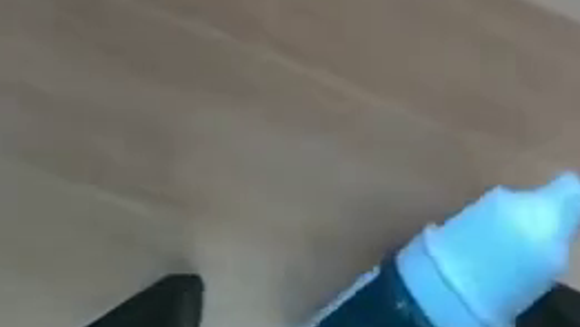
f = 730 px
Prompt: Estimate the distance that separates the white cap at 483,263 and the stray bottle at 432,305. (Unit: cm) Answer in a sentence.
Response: The distance separating the white cap at 483,263 and the stray bottle at 432,305 is roughly 0.9 centimeters.

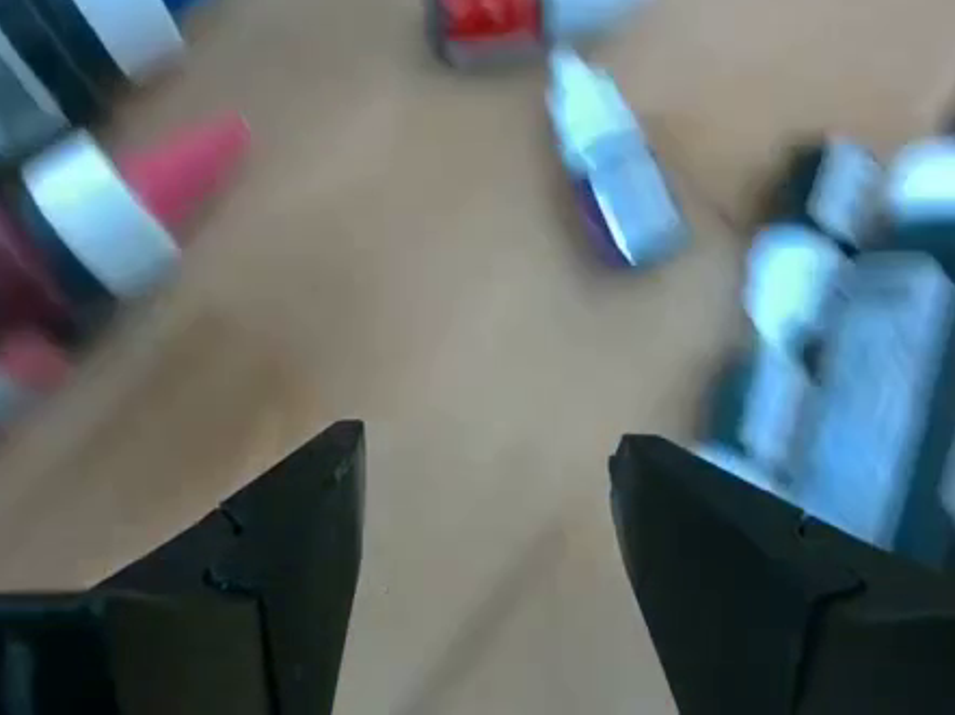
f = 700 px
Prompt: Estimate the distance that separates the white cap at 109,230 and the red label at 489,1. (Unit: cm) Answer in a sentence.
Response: The distance separating the white cap at 109,230 and the red label at 489,1 is roughly 8.9 centimeters.

